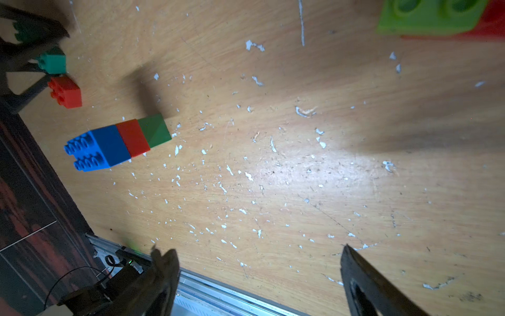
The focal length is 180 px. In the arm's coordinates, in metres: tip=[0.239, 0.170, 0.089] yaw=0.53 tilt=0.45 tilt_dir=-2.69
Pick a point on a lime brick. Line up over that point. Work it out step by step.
Lime brick: pixel (429, 16)
Spot straight below the gripper: (296, 179)
Gap right in the picture ≈ 0.050 m
Gap up in the picture ≈ 0.104 m
Picture right, in the arm's axes = (cos(yaw), sin(yaw)) = (cos(0.53), sin(0.53)) = (0.863, 0.506)
Picture up, in the arm's axes = (-sin(yaw), cos(yaw)) = (-0.506, 0.863)
Move = gap right · picture right + gap up · picture up = 0.050 · (0.863, 0.506) + 0.104 · (-0.506, 0.863) = (-0.009, 0.115) m
Goal = tip + move = (0.239, 0.170) + (-0.009, 0.115) = (0.230, 0.285) m
Length of the move = √((-0.009)² + 0.115²) = 0.115 m
Lined up before moving (within 0.02 m)? 0.115 ≥ 0.02, so no
